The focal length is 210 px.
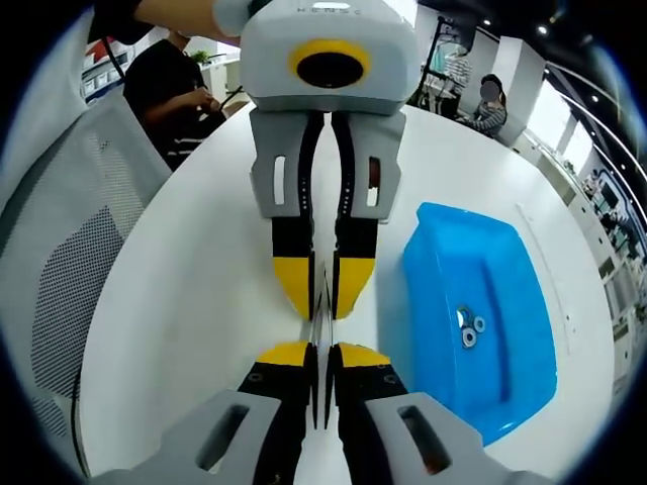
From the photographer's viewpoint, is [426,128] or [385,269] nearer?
[385,269]

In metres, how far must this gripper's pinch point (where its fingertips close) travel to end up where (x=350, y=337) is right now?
0.016

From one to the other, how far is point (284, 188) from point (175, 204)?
0.167m

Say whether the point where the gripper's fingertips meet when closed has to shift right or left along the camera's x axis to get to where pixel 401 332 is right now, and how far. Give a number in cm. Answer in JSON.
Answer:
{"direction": "right", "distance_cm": 5.2}

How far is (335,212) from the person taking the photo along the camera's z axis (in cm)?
20.2

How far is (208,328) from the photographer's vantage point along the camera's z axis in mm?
125

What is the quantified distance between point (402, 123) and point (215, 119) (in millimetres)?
840

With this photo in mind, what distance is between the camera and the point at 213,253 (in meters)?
0.162

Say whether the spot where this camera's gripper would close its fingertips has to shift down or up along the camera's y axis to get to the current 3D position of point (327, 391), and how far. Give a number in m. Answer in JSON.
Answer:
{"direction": "down", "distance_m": 0.027}

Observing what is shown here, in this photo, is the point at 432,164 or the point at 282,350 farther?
the point at 432,164

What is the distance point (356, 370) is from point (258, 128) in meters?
0.126

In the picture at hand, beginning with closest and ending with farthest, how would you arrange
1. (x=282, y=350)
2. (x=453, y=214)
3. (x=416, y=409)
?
1. (x=416, y=409)
2. (x=282, y=350)
3. (x=453, y=214)

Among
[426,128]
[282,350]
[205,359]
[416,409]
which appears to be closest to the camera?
[416,409]

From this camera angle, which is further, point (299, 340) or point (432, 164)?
point (432, 164)

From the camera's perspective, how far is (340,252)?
11.7cm

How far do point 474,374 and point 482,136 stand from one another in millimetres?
777

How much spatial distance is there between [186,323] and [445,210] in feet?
0.692

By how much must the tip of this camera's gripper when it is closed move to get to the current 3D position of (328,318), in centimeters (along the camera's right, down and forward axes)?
(-0.2, -1.2, 1.6)

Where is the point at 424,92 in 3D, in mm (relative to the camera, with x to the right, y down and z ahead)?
(967, -1502, 1506)

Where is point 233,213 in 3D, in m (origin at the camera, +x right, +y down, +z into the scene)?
(-0.088, -0.032, 0.190)

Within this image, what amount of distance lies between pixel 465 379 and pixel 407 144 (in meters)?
0.354

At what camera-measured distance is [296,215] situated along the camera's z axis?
111 mm

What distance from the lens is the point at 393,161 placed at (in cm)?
10.5

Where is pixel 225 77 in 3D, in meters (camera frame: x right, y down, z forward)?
(-1.751, -3.008, 2.584)

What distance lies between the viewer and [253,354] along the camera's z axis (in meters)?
0.120

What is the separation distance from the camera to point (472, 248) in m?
0.172

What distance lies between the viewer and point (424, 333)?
4.83 inches
